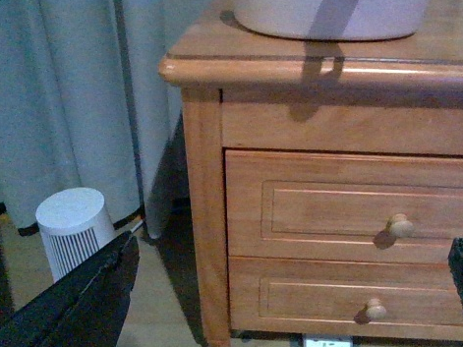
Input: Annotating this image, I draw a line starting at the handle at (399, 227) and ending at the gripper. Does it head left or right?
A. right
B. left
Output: B.
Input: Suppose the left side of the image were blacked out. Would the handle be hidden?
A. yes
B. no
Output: B.
